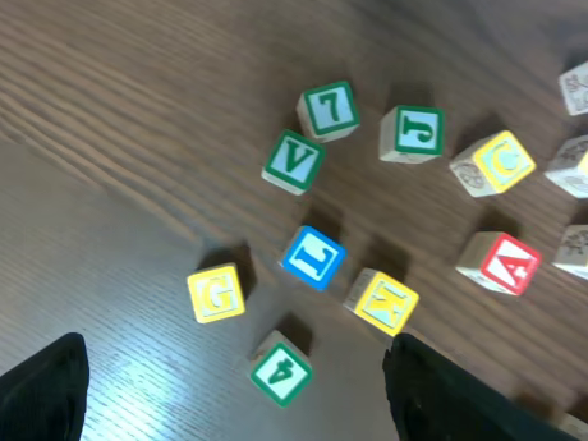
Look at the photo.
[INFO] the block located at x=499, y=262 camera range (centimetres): 25.2
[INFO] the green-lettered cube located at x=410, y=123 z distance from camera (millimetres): 258
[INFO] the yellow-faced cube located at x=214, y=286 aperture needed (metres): 0.031
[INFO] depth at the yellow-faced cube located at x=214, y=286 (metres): 0.255
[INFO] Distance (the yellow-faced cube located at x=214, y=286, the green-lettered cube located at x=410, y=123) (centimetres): 15.9
